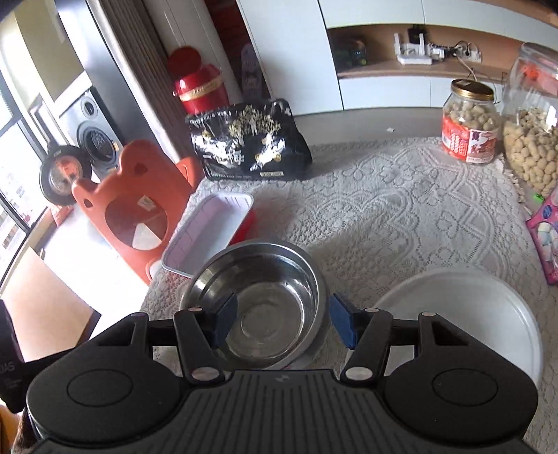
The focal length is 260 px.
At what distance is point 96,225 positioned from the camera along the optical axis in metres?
0.623

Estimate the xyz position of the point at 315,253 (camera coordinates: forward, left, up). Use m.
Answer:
(0.364, -0.046, -0.026)

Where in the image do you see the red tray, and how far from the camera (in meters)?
(209,234), 0.454 meters

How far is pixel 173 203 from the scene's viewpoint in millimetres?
655

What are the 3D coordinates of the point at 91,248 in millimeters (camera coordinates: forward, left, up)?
(1387, 1264, -86)

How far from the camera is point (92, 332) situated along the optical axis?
0.831 ft

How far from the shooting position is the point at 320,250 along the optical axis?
0.363 m

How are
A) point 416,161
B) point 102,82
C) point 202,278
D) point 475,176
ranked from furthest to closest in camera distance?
1. point 102,82
2. point 416,161
3. point 475,176
4. point 202,278

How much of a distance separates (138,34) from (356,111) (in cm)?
143.4

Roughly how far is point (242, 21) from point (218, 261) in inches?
67.10

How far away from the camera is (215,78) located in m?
1.189

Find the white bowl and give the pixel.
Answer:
[464,314]

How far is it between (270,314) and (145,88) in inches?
56.32

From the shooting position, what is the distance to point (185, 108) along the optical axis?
50.85 inches

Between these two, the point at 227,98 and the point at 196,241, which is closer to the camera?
the point at 196,241

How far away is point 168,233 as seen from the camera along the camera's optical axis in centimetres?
68.6

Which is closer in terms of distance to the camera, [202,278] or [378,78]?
[202,278]

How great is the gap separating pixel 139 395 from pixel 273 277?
0.289 metres

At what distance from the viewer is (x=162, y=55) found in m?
1.180
